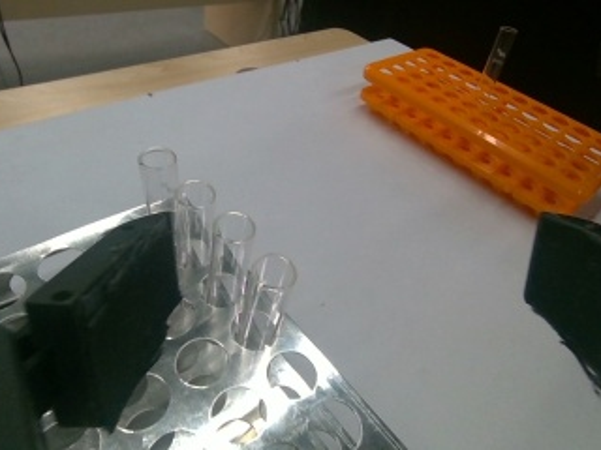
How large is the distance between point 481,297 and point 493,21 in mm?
993

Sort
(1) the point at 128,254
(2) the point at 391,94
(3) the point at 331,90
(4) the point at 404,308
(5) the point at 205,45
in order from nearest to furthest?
(1) the point at 128,254
(4) the point at 404,308
(2) the point at 391,94
(3) the point at 331,90
(5) the point at 205,45

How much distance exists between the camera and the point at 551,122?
1.279 feet

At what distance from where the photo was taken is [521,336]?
0.264 m

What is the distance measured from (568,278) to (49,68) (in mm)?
1939

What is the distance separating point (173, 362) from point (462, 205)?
0.290 m

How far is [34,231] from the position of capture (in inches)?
10.43

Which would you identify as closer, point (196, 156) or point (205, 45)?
point (196, 156)

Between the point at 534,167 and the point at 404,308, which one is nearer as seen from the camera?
the point at 404,308

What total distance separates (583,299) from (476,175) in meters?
0.329

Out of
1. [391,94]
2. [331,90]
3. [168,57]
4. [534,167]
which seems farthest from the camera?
[168,57]

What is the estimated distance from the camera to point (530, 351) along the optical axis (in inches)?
10.12

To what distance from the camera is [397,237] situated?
313mm

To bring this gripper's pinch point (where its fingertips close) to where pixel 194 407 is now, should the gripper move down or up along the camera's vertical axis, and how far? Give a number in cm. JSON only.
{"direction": "down", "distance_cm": 5.4}

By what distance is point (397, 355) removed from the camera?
24.1cm

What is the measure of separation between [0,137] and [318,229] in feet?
0.867

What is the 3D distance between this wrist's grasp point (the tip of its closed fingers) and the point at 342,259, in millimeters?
178

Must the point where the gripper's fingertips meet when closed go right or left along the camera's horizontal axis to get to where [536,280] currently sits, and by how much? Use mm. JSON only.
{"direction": "right", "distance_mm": 41}

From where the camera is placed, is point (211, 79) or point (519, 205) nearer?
point (519, 205)

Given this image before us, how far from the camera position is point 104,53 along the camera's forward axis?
1.758m

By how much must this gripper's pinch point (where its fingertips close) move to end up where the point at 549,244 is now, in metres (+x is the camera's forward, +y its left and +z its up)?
(-0.024, -0.042, 0.002)

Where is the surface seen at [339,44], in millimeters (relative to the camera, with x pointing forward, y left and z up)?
(624, -60, 280)

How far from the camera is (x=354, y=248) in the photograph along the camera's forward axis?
299 millimetres

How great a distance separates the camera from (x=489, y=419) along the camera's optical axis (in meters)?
0.221

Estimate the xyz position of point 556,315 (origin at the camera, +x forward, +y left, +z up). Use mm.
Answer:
(87, -56, -20)

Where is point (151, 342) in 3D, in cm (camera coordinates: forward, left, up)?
(7.9, 2.9, -2.3)

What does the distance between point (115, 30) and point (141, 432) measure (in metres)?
2.210
